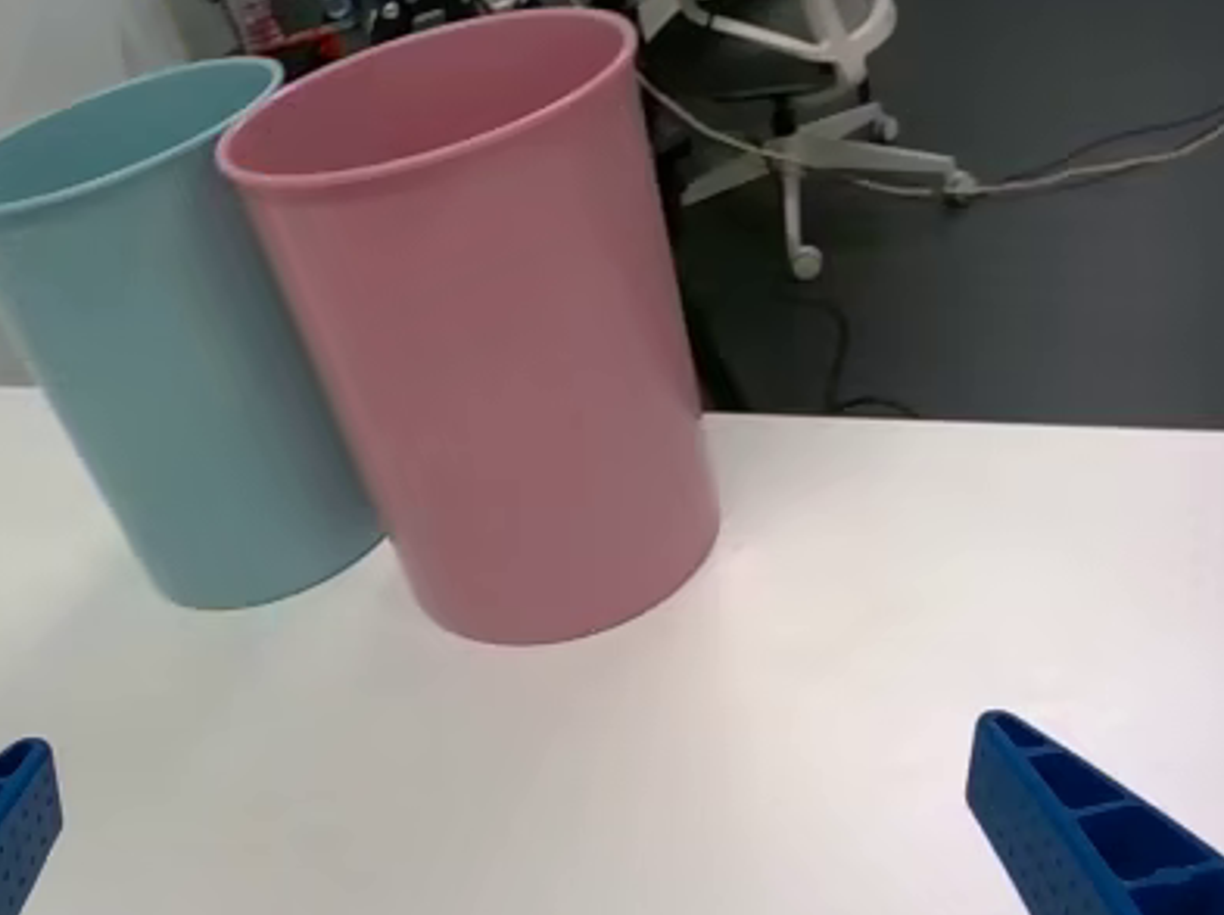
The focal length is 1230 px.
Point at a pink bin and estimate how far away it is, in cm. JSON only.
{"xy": [487, 272], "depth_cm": 42.1}
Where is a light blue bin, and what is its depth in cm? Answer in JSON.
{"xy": [116, 253], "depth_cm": 49.1}
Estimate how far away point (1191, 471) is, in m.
0.500
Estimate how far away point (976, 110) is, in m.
2.891
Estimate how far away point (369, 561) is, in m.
0.600
